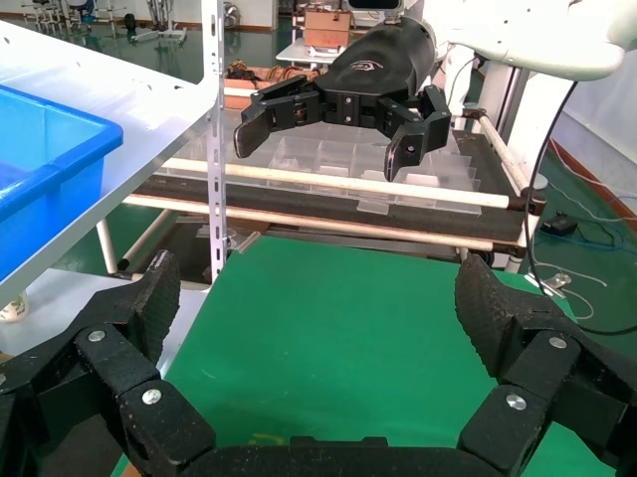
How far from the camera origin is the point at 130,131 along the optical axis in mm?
510

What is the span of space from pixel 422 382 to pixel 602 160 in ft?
11.12

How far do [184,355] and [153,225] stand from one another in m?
1.16

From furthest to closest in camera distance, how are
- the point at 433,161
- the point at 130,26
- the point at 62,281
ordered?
1. the point at 130,26
2. the point at 433,161
3. the point at 62,281

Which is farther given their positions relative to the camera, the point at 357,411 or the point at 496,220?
the point at 496,220

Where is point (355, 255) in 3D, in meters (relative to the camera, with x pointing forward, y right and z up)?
(0.833, 0.070, -0.033)

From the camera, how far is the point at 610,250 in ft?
8.78

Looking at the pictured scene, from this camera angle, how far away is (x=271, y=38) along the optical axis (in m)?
5.53

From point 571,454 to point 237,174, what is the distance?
84.5cm

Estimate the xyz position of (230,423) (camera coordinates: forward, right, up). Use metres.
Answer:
(0.509, -0.106, -0.222)

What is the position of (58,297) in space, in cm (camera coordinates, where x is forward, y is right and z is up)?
(85.1, -53.1, -12.1)

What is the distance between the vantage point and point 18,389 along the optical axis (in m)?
0.09

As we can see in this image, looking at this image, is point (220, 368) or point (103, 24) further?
point (103, 24)

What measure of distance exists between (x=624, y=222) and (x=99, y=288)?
3.25 m

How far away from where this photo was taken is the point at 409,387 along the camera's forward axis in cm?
58.5

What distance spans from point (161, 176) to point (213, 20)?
2.071 ft

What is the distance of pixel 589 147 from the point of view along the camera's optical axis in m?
3.44

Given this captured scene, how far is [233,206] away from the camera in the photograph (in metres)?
1.08

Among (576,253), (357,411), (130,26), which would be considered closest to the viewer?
(357,411)

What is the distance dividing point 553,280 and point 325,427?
220.5 cm

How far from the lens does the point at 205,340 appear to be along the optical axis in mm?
617

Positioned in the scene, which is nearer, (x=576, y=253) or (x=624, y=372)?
(x=624, y=372)

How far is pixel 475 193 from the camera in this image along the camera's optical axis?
3.265 ft
